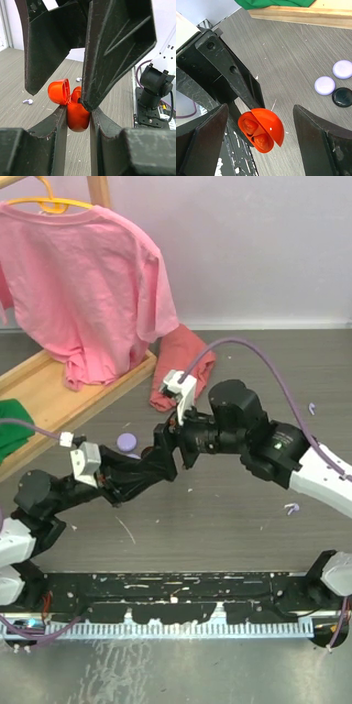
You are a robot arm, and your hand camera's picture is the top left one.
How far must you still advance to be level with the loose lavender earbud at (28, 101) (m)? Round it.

0.18m.

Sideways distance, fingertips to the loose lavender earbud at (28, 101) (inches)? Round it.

Left by 6in.

